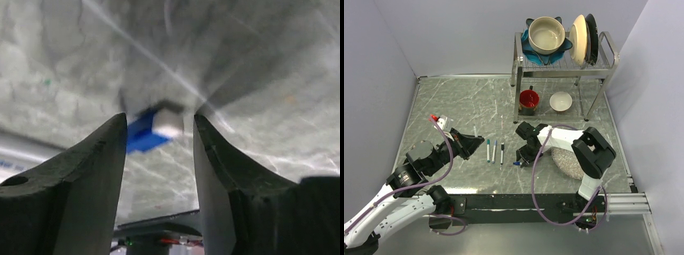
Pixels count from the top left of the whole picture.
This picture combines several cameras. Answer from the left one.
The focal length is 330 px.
Measured from the fingertips, the short blue cap at pixel 141,132 is 9 mm away.
